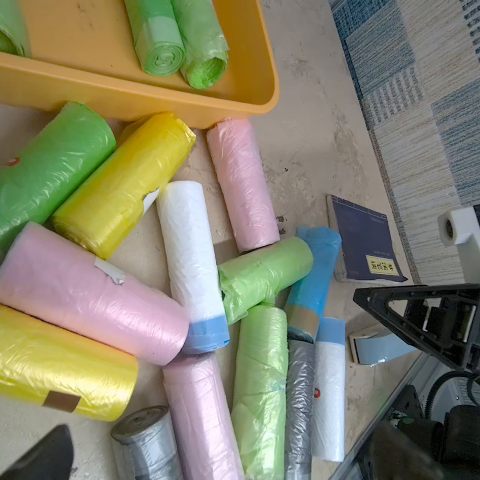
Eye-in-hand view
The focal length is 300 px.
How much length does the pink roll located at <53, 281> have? 0.126 m
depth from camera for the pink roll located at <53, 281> 0.188 m
